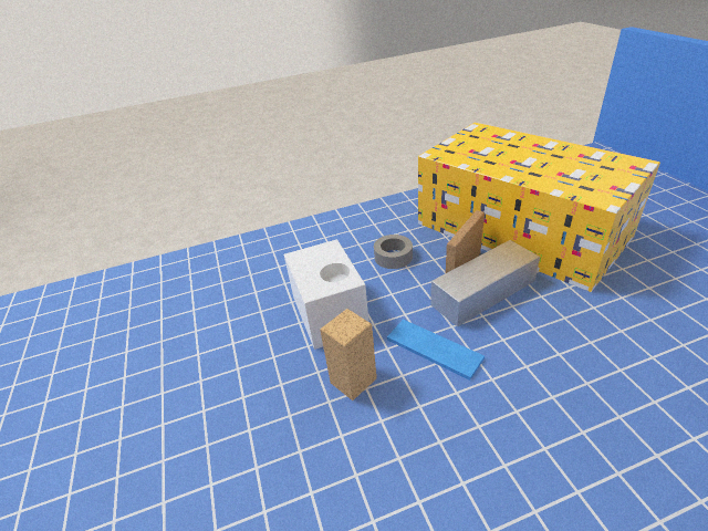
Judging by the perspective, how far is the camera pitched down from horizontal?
~38 degrees
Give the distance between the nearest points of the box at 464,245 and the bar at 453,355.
~8 cm
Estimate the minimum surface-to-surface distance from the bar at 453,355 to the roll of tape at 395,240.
~10 cm
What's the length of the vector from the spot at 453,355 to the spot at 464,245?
~13 cm
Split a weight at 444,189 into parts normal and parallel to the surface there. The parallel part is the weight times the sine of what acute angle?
~90 degrees
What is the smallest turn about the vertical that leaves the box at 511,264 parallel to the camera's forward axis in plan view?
~61 degrees
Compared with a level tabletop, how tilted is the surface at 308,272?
~0 degrees
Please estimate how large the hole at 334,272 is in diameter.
~3 cm
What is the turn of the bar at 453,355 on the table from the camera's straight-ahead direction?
~49 degrees
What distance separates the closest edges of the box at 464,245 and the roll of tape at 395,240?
~6 cm
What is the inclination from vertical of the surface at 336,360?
~0 degrees
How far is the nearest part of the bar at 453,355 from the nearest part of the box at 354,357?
~4 cm
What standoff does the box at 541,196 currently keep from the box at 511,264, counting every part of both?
~1 cm
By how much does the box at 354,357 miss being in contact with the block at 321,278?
~3 cm
